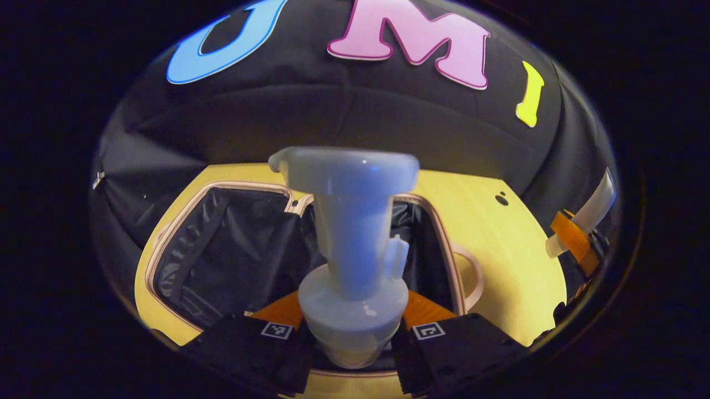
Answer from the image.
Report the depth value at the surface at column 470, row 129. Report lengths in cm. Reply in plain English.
The surface at column 470, row 129 is at a depth of 35.4 centimetres.

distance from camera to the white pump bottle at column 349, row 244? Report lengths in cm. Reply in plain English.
From where the picture was taken, the white pump bottle at column 349, row 244 is about 6.0 centimetres away.

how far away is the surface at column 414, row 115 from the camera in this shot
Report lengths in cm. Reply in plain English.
Relative to the camera, the surface at column 414, row 115 sits at a depth of 33.2 centimetres.

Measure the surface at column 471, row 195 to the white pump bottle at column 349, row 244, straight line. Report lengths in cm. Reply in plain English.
Measured in 3D, the distance from the surface at column 471, row 195 to the white pump bottle at column 349, row 244 is 50.5 centimetres.

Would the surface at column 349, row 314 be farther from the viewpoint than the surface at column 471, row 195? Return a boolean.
false

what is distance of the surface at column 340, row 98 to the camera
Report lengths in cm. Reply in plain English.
The surface at column 340, row 98 has a depth from the camera of 29.5 centimetres.

